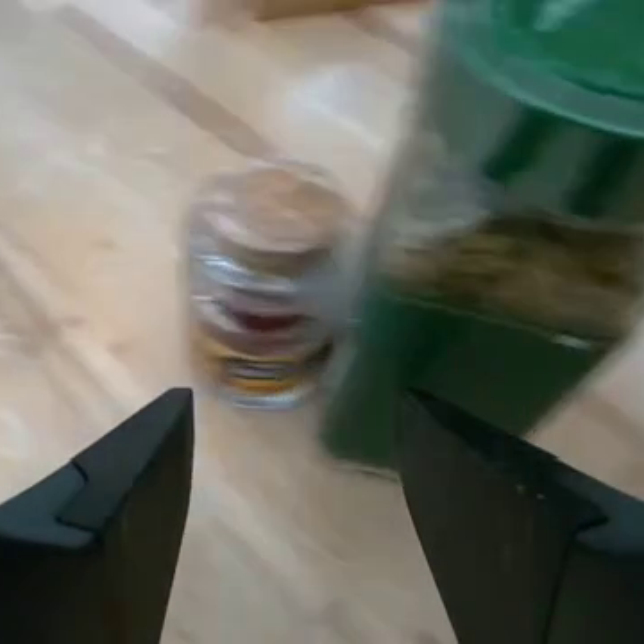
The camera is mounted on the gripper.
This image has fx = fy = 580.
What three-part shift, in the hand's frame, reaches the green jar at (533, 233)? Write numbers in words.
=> Right: three centimetres, up: four centimetres, back: one centimetre.
